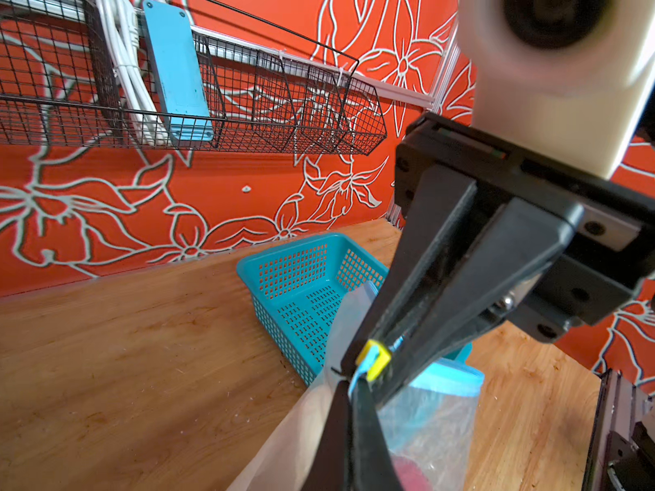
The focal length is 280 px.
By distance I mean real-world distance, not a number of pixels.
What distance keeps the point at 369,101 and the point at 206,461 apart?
0.742 metres

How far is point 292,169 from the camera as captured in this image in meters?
0.690

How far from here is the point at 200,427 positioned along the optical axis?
380 millimetres

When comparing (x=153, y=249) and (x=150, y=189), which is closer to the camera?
(x=150, y=189)

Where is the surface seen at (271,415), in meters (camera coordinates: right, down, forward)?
(-0.078, 0.225, 0.408)

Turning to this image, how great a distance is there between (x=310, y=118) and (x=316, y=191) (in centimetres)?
19.7

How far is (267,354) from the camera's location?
480 millimetres

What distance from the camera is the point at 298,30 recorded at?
51.4 cm

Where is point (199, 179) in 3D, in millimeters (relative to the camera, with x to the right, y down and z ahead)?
(-253, -126, 570)

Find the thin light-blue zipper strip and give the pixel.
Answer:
[448, 379]

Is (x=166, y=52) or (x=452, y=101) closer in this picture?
(x=166, y=52)

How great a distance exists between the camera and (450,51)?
0.767 meters

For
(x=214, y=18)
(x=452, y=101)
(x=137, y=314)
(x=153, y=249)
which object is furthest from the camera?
(x=452, y=101)

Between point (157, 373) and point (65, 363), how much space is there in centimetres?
11.5

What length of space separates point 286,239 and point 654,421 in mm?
746

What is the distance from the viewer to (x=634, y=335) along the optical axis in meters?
0.585

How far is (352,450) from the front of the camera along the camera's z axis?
0.068 metres

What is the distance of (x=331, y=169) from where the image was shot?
765mm
